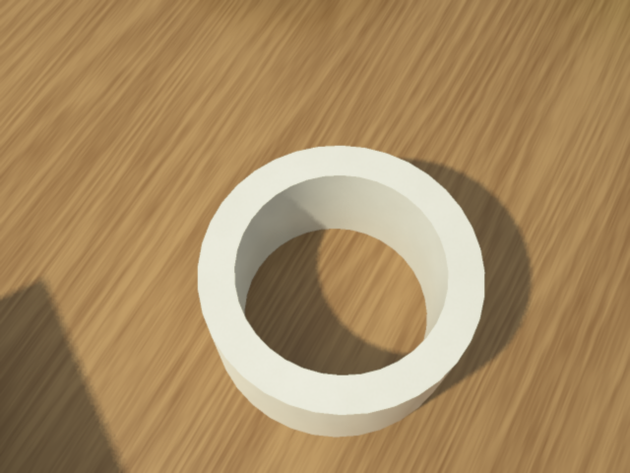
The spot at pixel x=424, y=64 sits 0.349m from the camera.
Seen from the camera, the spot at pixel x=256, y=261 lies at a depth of 0.295m.
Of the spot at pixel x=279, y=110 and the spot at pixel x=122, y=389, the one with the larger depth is the spot at pixel x=279, y=110.
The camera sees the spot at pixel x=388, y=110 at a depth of 0.337m.
